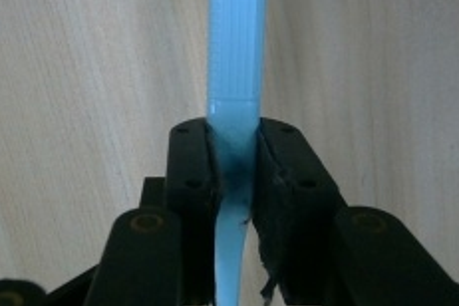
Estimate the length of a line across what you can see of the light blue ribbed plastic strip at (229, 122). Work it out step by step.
True size: about 1.1 cm
Edge pixels: (207, 122), (258, 123)
Size in the image = sqrt((258 - 207)^2 + (123 - 122)^2) = 51 px
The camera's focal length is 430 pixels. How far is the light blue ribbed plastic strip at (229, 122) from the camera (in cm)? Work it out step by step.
Distance = focal length * true size / size in the image = 430 * 1.1 / 51 = 9.3 cm
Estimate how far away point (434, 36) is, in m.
0.137
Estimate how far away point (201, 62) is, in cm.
14.3
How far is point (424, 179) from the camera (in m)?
0.148
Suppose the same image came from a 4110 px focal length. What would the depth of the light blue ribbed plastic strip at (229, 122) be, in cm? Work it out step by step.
Distance = focal length * true size / size in the image = 4110 * 1.1 / 51 = 88.6 cm
